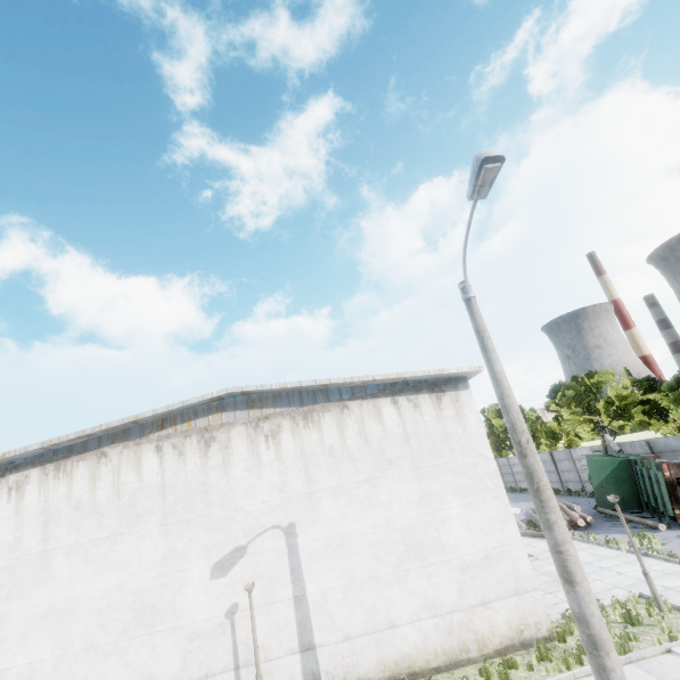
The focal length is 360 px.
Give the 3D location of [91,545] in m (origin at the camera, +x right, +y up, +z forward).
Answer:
(-7.43, -6.20, 10.65)

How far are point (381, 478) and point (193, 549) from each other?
20.0ft

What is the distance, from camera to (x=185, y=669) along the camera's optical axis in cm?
968

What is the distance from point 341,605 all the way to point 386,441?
16.0 feet

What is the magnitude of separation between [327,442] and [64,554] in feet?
27.6

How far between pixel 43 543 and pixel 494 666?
1311 cm

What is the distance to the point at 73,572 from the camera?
10.4 m

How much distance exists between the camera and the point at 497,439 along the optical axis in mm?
50367

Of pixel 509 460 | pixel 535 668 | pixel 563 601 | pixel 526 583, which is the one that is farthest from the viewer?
pixel 509 460

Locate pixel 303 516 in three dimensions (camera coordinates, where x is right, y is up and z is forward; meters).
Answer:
(-1.14, -5.57, 11.22)

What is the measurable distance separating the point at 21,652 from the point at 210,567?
526cm

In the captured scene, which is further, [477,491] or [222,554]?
[477,491]

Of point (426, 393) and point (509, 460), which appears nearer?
point (426, 393)

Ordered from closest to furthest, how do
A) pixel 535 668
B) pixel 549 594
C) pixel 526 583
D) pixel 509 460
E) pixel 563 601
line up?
pixel 535 668
pixel 526 583
pixel 563 601
pixel 549 594
pixel 509 460

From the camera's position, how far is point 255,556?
10752 mm

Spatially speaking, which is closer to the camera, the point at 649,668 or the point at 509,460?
the point at 649,668

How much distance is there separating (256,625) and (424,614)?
480 centimetres

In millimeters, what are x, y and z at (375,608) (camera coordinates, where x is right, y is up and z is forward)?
(1014, -7855, 10425)

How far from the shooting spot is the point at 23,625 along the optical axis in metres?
9.85

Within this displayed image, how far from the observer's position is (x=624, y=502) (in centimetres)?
2278

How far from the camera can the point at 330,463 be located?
11.8m

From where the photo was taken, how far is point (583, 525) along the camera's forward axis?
19901 millimetres

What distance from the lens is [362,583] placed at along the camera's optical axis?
10.6 metres
